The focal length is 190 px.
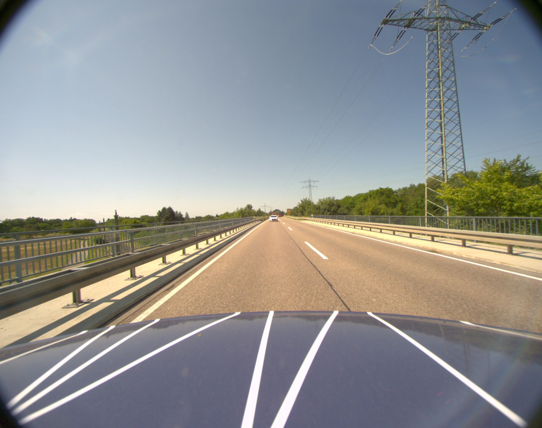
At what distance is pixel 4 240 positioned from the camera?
4.34 metres

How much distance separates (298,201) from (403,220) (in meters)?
63.9

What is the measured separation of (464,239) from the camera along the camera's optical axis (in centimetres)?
647

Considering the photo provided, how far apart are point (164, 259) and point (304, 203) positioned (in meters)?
70.7

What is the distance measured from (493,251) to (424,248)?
182cm

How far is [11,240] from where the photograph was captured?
4.42 metres

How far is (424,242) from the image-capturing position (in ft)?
28.0

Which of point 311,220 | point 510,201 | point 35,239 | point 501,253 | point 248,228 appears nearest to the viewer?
point 35,239

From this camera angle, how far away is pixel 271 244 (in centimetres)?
1024

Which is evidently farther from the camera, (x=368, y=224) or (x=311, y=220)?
(x=311, y=220)

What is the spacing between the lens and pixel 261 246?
1023 centimetres

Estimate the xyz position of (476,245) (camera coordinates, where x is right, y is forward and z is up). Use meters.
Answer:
(7.79, 7.26, -1.12)

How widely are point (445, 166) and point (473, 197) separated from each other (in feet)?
59.1

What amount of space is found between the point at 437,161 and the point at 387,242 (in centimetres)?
2567

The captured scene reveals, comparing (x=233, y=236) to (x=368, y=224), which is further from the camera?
(x=233, y=236)

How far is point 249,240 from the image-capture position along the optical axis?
40.2 feet

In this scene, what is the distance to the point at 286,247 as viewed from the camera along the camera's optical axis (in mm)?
9075

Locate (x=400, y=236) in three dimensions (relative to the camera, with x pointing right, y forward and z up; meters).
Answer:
(7.21, 10.68, -1.12)

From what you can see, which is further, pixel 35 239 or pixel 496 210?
pixel 496 210

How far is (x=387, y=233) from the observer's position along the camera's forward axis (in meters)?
12.2

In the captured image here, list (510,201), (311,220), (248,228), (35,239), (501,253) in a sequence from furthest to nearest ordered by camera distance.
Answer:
(311,220), (248,228), (510,201), (501,253), (35,239)

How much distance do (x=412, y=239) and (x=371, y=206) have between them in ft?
62.8

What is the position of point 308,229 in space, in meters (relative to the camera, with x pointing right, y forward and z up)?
(3.47, 17.86, -1.28)
